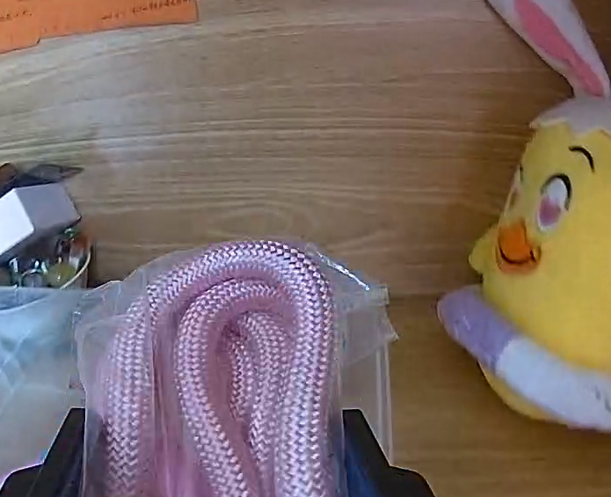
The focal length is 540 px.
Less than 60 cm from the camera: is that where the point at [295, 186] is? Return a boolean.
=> true
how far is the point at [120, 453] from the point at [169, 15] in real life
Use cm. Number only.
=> 30.2
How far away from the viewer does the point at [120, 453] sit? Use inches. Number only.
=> 4.3
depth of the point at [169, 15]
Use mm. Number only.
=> 329
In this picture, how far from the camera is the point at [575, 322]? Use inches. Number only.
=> 9.2
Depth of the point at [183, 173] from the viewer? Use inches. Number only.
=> 15.1
